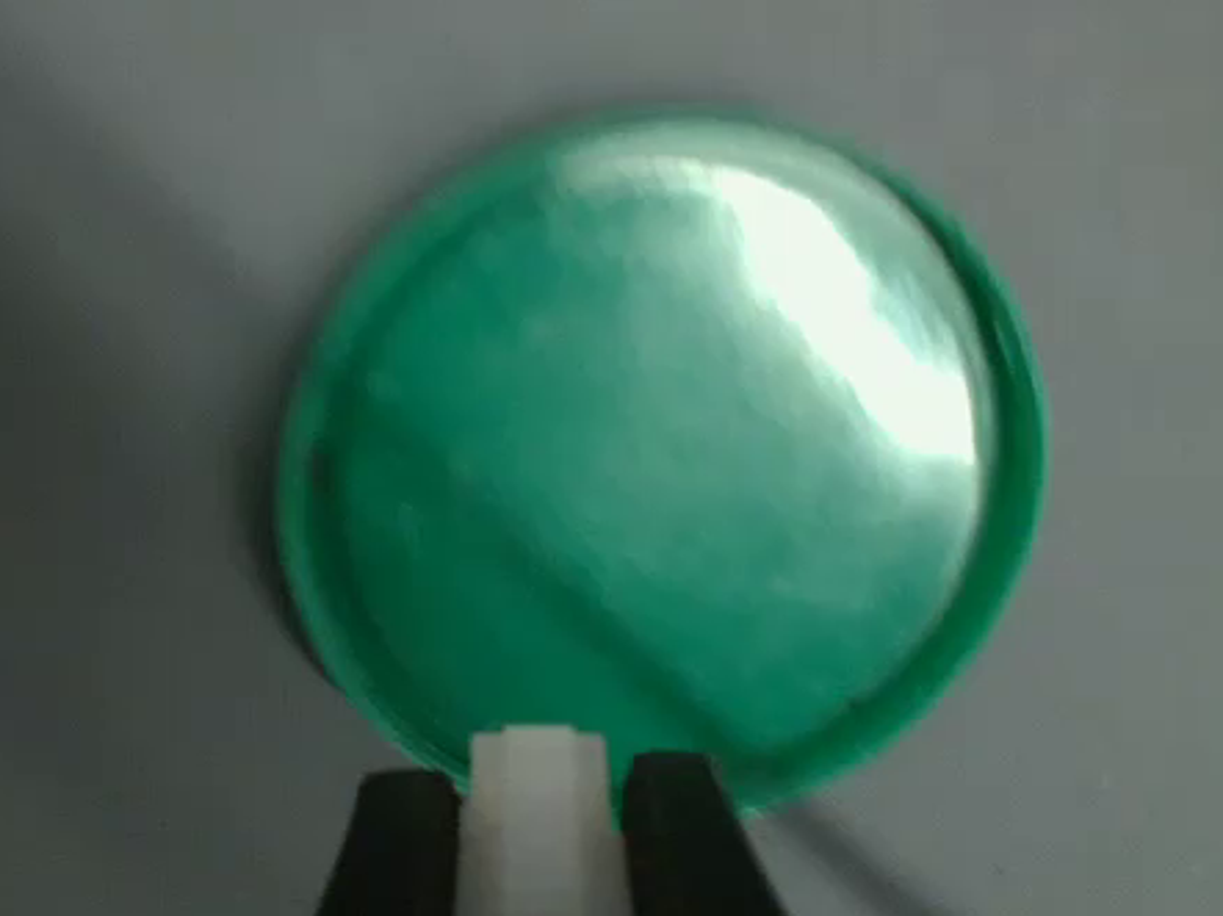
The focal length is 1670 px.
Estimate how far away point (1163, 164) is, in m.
0.194
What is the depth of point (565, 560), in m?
0.198
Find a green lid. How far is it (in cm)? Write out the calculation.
Location: (662, 460)
Endpoints: (290, 421), (1042, 486)
Apparent span = sqrt((1042 - 290)^2 + (486 - 421)^2) = 755 px
True span ≈ 8.9 cm
Distance from the camera = focal length * true span / apparent span = 1670 * 8.9 / 755 = 19.7 cm
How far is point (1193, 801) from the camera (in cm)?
22.2
